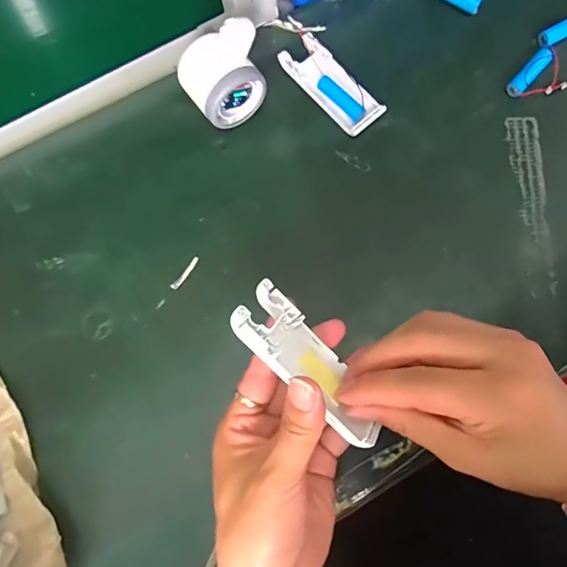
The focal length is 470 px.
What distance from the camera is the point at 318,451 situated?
288 millimetres

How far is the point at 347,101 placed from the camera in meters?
0.425

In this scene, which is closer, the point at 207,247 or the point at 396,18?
the point at 207,247

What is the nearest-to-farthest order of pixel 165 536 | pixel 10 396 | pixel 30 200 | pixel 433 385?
pixel 433 385 < pixel 165 536 < pixel 10 396 < pixel 30 200

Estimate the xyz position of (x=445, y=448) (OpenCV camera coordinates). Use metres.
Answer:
(0.084, 0.086, 0.235)

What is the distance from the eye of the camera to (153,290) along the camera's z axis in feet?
1.342

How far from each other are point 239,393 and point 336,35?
0.352m

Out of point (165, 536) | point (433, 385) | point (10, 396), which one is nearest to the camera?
point (433, 385)

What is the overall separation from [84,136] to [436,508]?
46.1 cm

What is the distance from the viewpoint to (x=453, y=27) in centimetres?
45.8

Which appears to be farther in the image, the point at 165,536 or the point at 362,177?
the point at 362,177

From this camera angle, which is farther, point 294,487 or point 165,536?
point 165,536

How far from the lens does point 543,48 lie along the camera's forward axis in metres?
0.419

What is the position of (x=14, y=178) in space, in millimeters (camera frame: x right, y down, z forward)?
(-238, -93, 447)

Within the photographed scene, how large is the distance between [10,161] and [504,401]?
45.5cm

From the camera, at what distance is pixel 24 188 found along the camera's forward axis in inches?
17.49

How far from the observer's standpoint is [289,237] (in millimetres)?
411

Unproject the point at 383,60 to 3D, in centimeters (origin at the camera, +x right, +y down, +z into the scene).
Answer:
(9.5, -20.9, 44.6)

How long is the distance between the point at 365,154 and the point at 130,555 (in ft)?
1.232

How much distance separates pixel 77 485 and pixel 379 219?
1.054ft

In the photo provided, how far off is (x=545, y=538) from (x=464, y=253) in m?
0.238

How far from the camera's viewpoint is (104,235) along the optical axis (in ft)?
1.416

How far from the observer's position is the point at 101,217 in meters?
0.436
